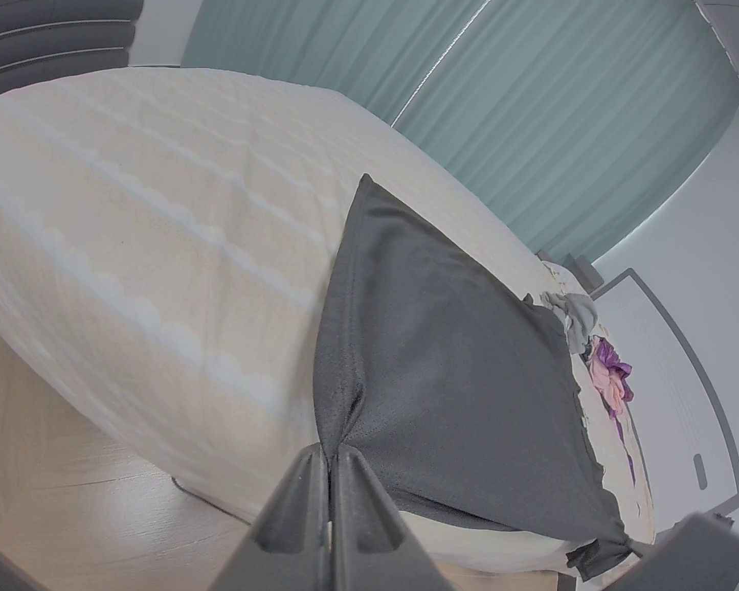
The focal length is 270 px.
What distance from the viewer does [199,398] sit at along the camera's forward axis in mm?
122

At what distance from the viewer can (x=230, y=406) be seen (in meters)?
0.13

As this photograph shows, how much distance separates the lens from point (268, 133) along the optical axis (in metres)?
0.34

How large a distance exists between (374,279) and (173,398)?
187 mm

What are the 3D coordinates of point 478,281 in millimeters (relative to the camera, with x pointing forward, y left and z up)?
(407, -171, 22)

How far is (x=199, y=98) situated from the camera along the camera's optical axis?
303 mm

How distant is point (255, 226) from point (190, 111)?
24.7 cm

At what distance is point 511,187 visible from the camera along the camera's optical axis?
5.161ft

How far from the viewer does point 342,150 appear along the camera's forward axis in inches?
18.68

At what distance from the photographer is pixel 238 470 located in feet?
0.50

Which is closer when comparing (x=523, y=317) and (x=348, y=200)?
(x=348, y=200)

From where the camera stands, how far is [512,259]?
0.84m

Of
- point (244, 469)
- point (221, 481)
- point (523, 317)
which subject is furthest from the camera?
point (523, 317)

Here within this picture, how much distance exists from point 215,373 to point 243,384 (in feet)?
0.06

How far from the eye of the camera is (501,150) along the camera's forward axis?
4.783ft

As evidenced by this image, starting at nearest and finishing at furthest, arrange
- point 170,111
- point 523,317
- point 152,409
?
point 152,409
point 170,111
point 523,317

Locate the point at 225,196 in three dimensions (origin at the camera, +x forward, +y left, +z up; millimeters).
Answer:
(203, 122, 89)

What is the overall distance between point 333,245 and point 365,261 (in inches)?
1.37

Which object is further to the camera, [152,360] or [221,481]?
[221,481]

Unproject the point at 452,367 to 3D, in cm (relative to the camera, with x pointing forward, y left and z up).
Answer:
(24.0, -7.9, -6.6)

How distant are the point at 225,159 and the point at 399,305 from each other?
233mm

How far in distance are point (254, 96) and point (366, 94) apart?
126.9cm

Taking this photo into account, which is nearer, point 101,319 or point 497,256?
point 101,319
